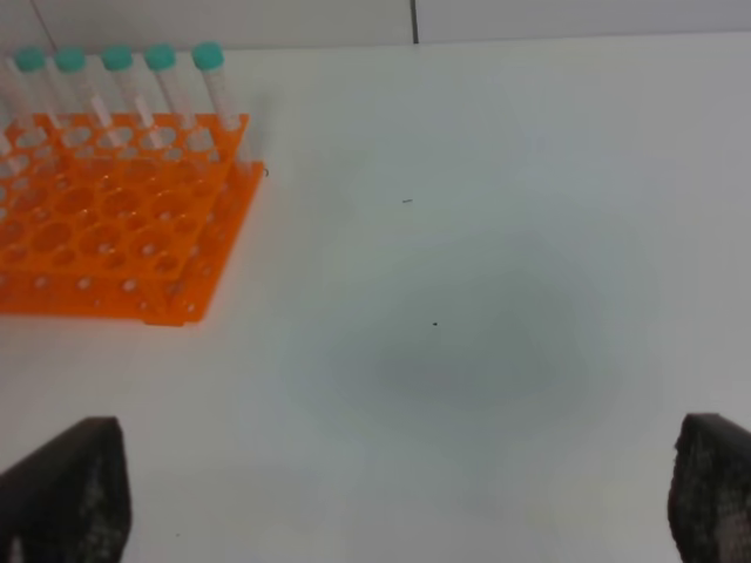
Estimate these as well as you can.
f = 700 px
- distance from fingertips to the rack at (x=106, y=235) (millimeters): 423
